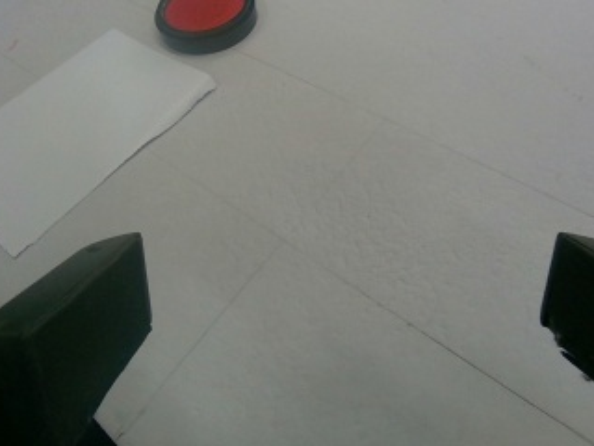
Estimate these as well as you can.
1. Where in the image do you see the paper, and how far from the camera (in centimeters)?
(62, 140), 24.4 cm
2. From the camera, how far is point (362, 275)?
18.3 cm
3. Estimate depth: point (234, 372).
16.9 cm
